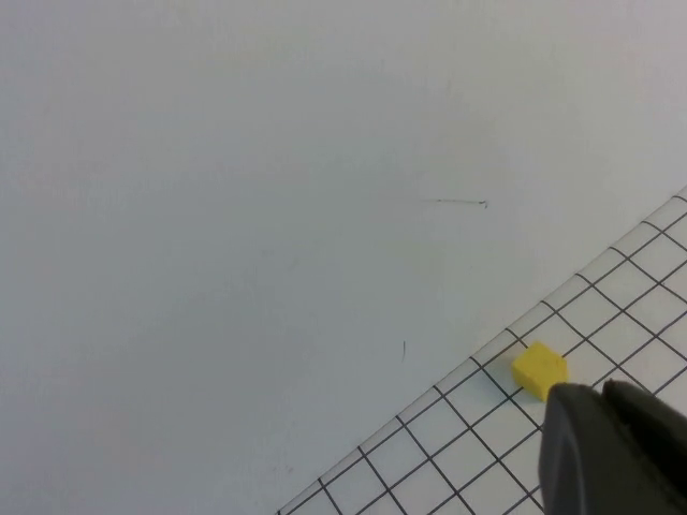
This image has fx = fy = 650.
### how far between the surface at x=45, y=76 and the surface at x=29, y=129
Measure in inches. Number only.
1.0

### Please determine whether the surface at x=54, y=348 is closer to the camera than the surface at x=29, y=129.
No

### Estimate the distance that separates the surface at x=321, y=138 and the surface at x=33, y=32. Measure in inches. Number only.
6.6

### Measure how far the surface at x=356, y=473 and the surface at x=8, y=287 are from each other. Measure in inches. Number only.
15.1

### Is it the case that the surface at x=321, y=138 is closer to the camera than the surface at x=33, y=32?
No

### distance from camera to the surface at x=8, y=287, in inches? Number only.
13.5

